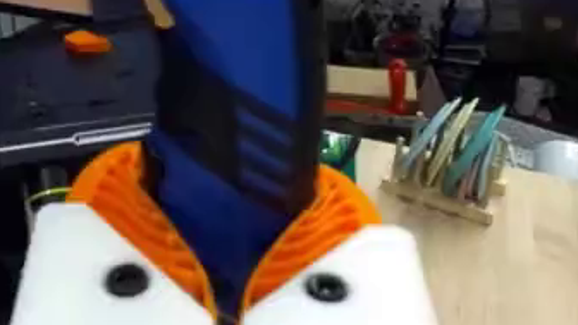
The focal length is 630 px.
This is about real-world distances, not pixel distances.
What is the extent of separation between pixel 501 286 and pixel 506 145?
182 millimetres

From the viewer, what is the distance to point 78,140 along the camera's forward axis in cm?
24.8

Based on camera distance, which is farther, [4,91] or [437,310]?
[4,91]

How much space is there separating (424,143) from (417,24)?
90.03 inches

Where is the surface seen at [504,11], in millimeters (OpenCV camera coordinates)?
(905, -646, 2757)

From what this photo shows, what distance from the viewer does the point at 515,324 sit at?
62.1 cm

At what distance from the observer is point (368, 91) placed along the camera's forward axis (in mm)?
1213

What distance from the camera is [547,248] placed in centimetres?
70.5

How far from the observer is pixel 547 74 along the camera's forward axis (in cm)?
252.8

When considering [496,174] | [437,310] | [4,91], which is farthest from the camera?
[4,91]

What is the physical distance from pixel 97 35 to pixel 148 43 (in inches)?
3.99

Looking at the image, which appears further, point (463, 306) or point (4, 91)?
point (4, 91)

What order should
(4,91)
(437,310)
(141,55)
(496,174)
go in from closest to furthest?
(437,310), (496,174), (4,91), (141,55)

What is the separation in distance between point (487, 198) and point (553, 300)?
0.415 ft

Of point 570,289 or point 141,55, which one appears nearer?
point 570,289

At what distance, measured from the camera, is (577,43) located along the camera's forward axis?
101.47 inches

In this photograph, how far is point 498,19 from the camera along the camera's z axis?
2704 mm

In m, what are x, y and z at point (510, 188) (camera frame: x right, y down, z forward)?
(0.256, 0.028, 0.782)

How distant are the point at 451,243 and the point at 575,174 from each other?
0.26 meters

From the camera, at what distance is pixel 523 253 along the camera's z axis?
2.296ft

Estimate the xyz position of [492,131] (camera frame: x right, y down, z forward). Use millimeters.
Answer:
(217, -35, 711)

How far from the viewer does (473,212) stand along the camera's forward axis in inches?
28.35

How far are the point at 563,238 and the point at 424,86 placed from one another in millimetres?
507
